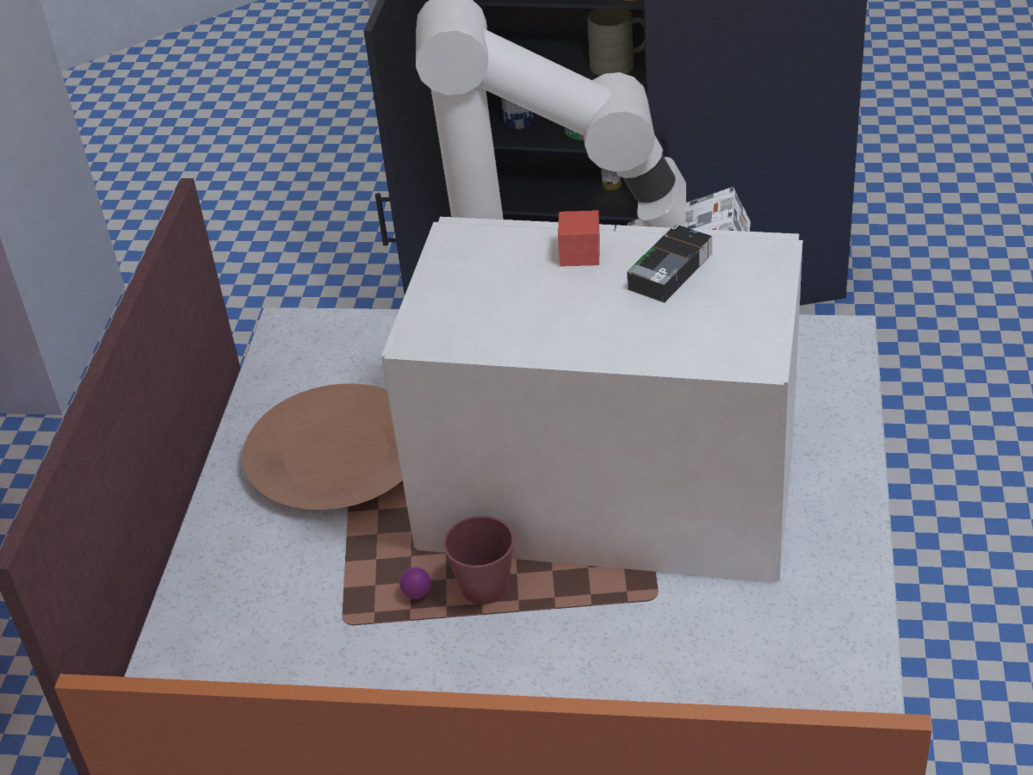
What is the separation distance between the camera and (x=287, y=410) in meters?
2.317

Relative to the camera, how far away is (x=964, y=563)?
283.1 centimetres

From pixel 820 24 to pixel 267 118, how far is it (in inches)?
65.87

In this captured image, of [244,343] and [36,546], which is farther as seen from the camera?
[244,343]

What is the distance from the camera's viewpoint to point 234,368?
2.611 m

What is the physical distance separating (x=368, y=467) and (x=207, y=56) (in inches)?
98.07

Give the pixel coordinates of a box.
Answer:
[669,263]

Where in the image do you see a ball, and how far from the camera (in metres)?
(415, 583), 2.021 metres

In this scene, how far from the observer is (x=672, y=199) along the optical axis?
2196mm

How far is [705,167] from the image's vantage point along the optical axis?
314.0 cm

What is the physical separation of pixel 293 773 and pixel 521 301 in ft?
2.018

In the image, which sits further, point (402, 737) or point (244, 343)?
point (244, 343)

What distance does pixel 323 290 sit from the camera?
11.728ft

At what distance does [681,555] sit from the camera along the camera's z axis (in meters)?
2.023

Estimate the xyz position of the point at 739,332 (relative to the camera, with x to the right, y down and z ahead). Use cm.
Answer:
(25.9, -6.3, 188.4)

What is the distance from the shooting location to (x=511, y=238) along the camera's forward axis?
206.0 centimetres

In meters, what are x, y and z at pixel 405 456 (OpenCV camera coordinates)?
(-0.137, 0.085, 2.001)

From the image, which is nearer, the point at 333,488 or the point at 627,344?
the point at 627,344

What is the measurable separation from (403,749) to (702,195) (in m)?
1.649
